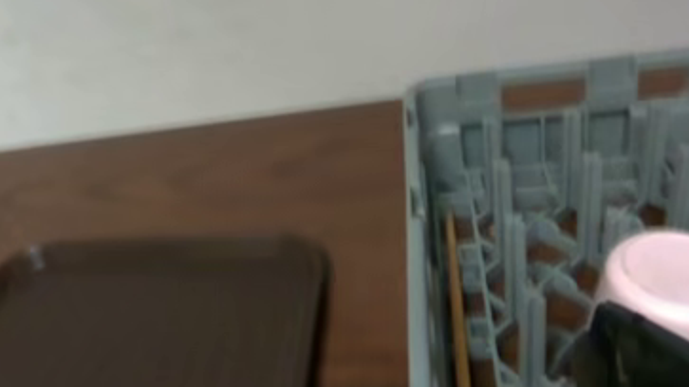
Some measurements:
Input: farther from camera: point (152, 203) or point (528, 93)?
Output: Point (152, 203)
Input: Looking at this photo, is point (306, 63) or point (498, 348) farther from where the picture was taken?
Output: Point (306, 63)
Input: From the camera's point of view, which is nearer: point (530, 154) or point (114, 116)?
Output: Point (530, 154)
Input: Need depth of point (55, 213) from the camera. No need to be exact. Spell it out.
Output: Five hundred ninety-six millimetres
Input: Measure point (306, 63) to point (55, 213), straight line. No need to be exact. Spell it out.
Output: Three hundred millimetres
